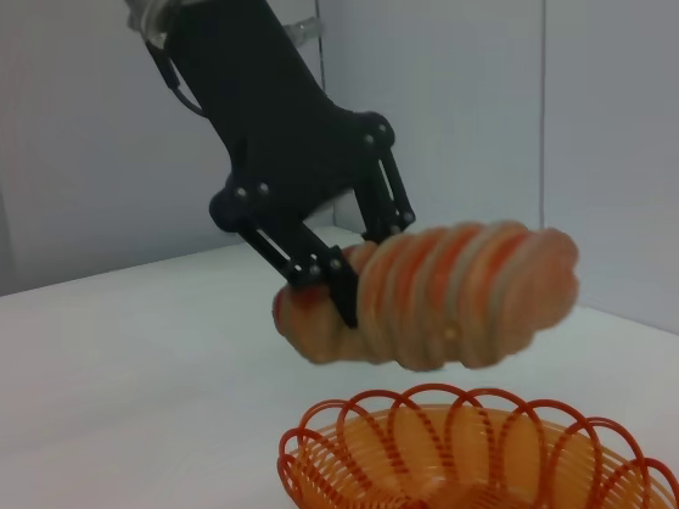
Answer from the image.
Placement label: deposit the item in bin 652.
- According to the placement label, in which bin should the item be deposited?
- Bin 652
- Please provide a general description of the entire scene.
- A black robotic gripper holds a ridged, orange and tan item that resembles a bread roll above a white surface. An orange woven basket with a looped rim is at the bottom of the view. Plain, light-coloured panels form the background.
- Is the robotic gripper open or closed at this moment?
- Closed around an object
- Is it the basket at (487, 471) or the point at (16, 234) that's farther from the camera?
- The point at (16, 234), I'd say.
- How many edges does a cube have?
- Twelve edges
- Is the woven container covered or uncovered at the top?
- The container is uncovered at the top.
